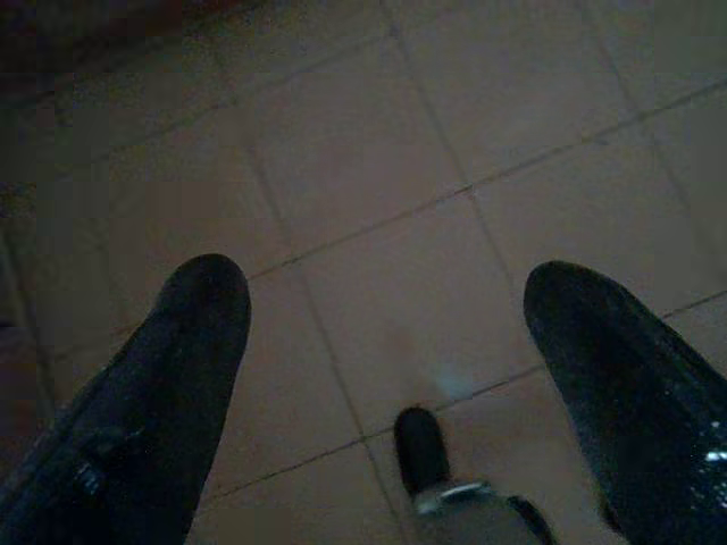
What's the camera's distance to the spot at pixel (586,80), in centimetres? It's roughly 71.6 centimetres from the lens.
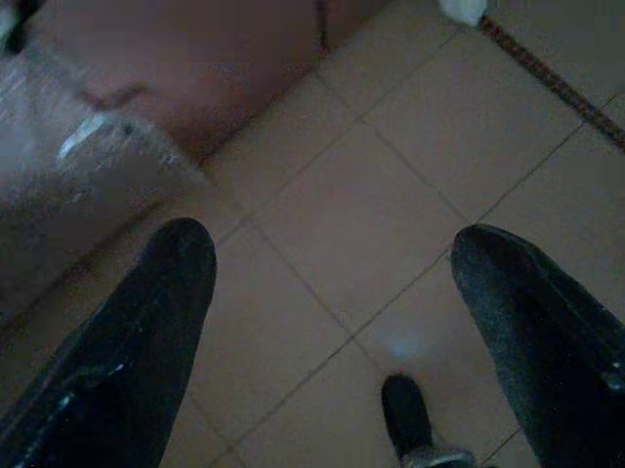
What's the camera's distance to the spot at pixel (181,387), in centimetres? It's roughly 8.2 centimetres from the lens.
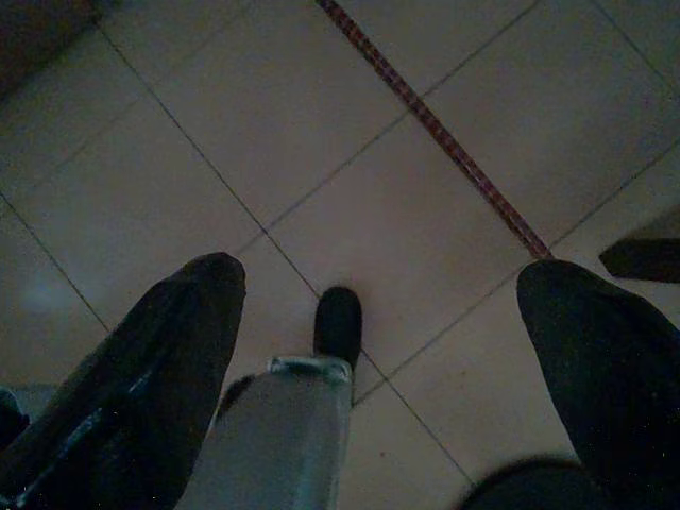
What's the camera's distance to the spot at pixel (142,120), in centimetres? It's roughly 67.9 centimetres from the lens.
